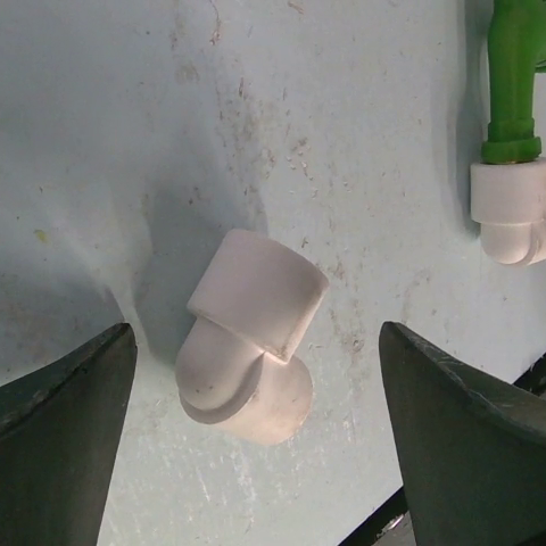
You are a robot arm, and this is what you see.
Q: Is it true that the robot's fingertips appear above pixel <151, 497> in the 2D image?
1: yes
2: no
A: 1
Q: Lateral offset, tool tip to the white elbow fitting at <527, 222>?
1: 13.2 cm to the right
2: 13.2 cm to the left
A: 1
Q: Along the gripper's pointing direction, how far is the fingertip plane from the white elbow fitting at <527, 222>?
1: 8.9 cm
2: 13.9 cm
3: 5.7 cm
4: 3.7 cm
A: 1
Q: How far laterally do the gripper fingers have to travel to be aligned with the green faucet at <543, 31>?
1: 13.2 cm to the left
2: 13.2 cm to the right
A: 2
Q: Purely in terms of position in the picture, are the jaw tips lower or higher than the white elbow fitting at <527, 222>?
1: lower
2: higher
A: 1
